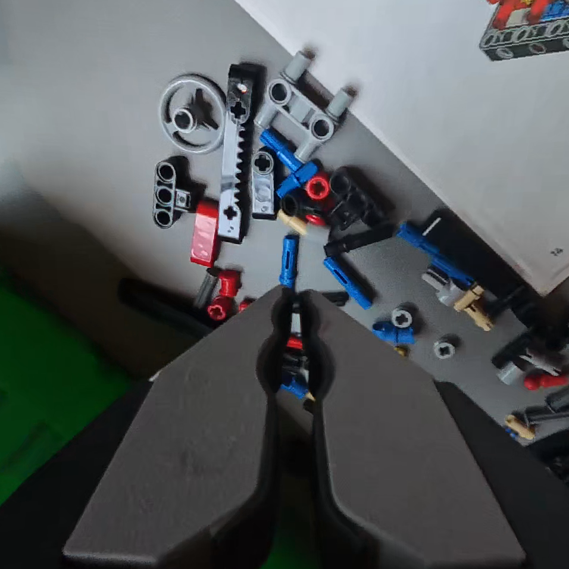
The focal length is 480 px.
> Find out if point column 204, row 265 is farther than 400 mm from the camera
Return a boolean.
false
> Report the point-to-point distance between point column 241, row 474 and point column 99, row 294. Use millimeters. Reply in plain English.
The estimated distance from point column 99, row 294 to point column 241, row 474 is 147 mm.
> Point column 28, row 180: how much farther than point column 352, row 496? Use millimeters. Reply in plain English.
The additional distance from the camera to point column 28, row 180, beyond point column 352, row 496, is 116 mm.
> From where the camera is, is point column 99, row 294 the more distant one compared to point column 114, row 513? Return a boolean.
true
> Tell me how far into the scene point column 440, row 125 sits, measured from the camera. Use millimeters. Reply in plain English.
The camera sees point column 440, row 125 at a depth of 153 mm.
